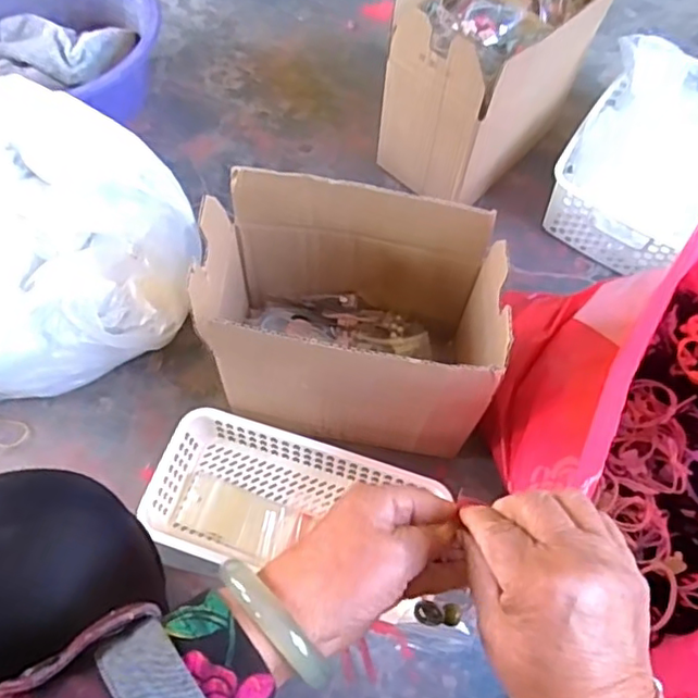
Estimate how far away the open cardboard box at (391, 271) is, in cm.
58.1
